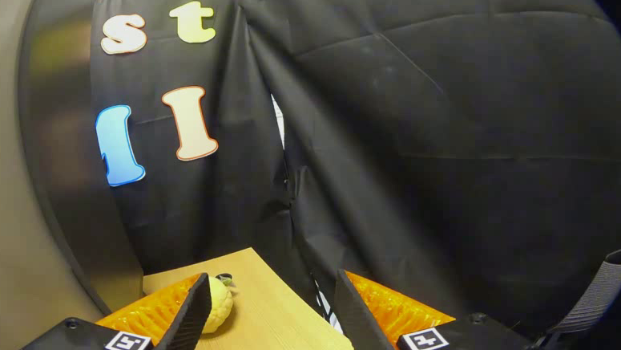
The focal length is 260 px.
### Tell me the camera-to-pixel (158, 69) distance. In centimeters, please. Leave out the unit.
78.6

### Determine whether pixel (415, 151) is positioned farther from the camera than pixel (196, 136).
Nope

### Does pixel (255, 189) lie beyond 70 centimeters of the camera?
Yep

